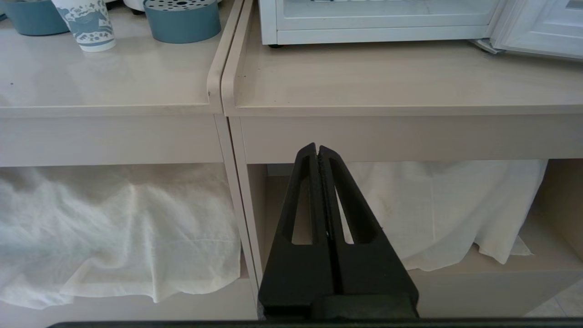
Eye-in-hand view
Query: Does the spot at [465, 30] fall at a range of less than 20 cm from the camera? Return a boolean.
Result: false
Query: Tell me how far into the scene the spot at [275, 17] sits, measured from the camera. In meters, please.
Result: 0.419
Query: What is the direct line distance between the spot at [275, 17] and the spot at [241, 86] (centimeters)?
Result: 11.9
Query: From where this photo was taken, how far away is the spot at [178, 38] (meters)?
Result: 0.476
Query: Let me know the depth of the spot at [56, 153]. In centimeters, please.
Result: 40.5
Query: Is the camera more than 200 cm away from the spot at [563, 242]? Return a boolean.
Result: false
